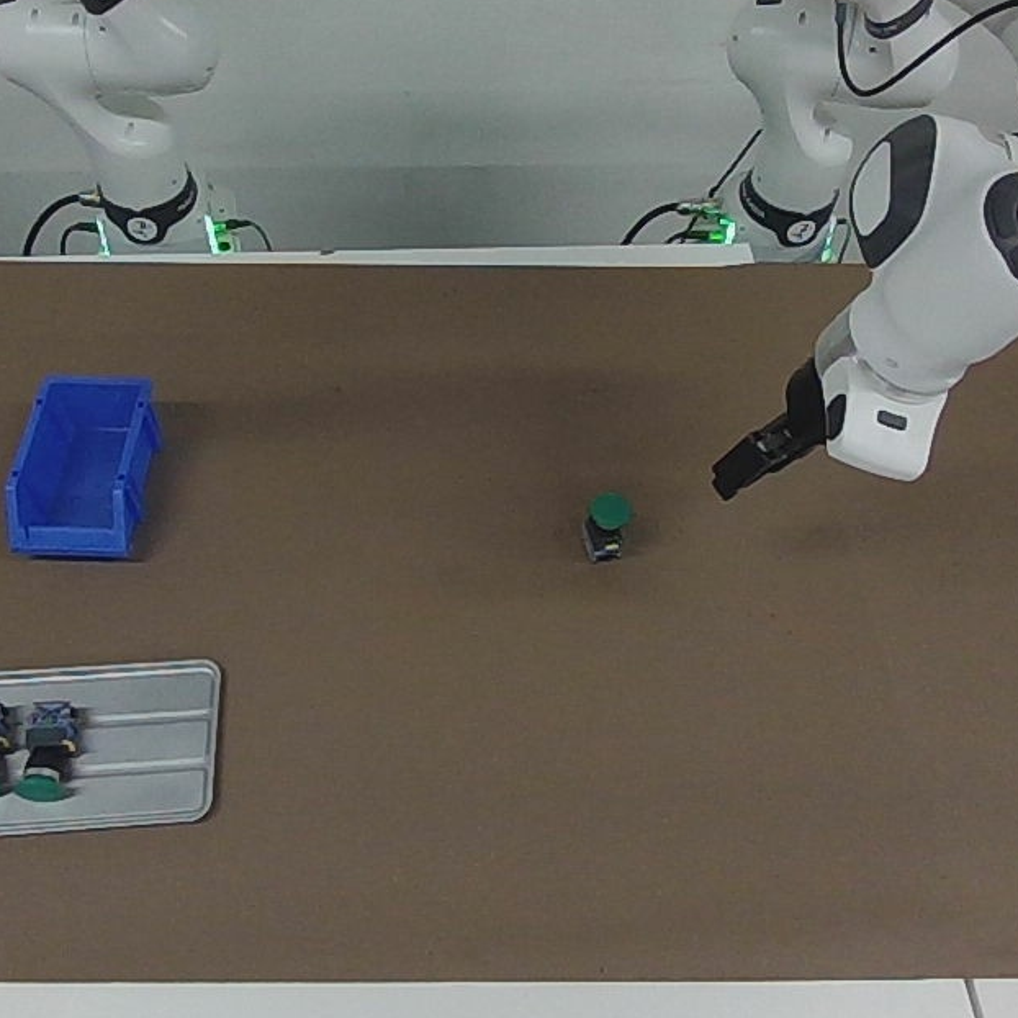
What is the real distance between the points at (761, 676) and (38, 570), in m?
0.703
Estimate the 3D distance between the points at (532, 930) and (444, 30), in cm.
138.6
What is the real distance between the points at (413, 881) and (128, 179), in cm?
87.7
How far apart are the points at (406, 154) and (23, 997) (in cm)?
148.1
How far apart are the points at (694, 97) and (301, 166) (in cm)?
72.1
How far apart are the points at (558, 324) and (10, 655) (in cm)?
68.2
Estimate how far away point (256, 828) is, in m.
0.847
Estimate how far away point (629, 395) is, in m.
1.131
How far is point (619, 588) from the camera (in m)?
0.988
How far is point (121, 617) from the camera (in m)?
0.960
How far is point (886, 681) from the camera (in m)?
0.931
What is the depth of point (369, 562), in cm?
99.7
